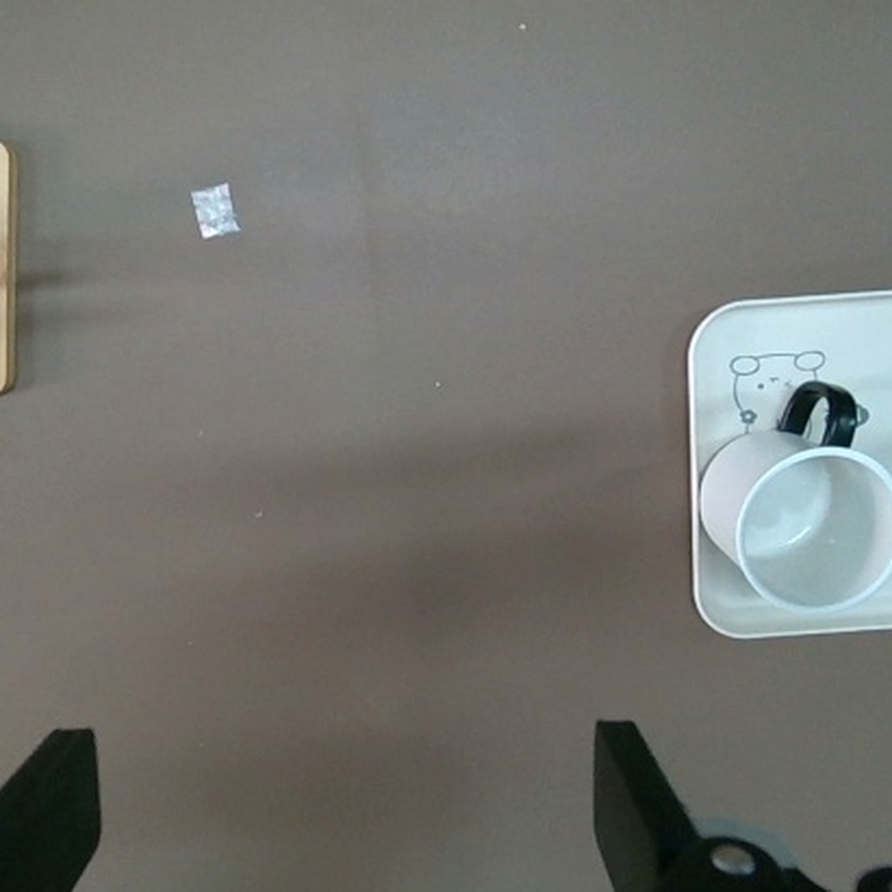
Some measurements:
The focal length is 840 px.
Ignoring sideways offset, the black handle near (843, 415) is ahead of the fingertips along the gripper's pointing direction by 11.9 in.
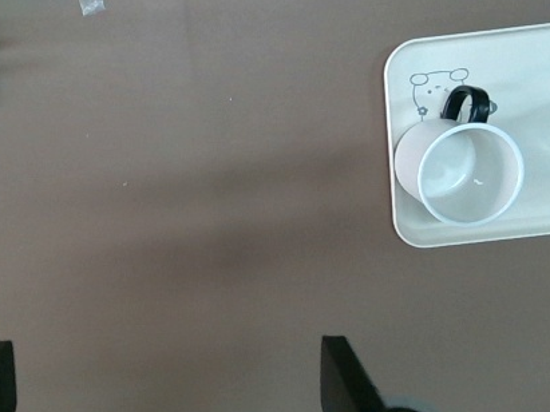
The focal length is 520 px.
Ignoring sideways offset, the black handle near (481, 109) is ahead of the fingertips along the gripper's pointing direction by 12.0 in.
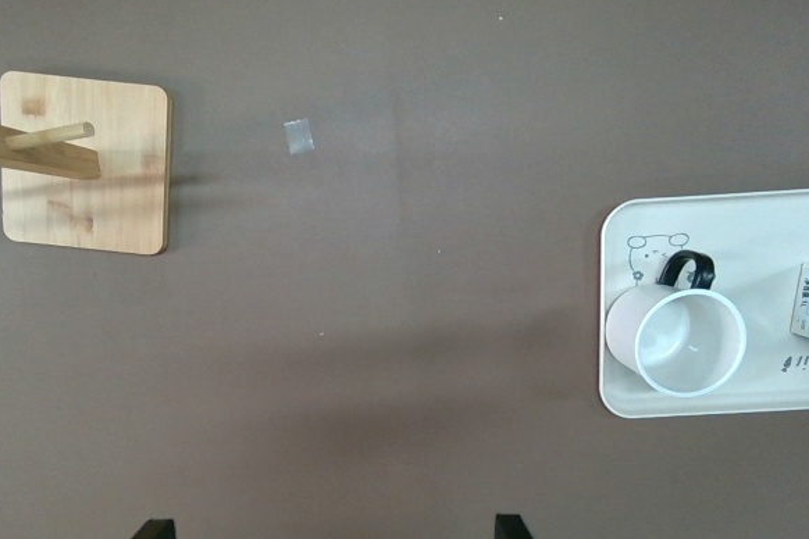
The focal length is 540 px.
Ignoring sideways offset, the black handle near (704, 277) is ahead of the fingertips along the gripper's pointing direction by 11.8 in.
